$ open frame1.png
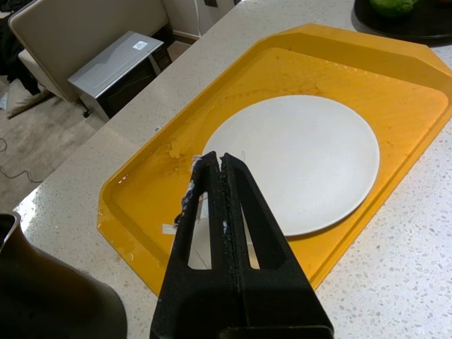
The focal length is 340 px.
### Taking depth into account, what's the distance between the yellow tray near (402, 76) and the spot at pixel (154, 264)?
About 0.385 m

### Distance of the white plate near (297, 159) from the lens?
About 0.402 m

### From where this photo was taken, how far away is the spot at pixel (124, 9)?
About 1.688 m

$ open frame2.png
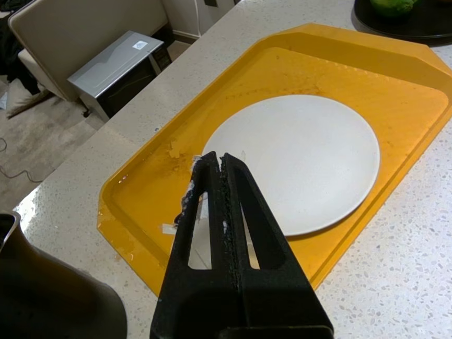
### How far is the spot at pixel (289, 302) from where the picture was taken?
About 0.076 m

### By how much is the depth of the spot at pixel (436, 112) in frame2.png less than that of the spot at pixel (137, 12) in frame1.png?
1.334 m

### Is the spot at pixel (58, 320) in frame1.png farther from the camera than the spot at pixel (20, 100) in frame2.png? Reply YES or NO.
NO

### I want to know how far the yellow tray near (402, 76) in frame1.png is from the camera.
About 0.452 m

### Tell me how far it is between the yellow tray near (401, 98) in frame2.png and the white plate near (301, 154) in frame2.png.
About 0.148 m

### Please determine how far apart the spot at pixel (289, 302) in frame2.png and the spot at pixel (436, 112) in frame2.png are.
About 0.415 m

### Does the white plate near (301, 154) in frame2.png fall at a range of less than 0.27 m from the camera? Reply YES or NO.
NO

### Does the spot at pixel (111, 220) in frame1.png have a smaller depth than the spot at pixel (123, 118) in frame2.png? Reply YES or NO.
YES

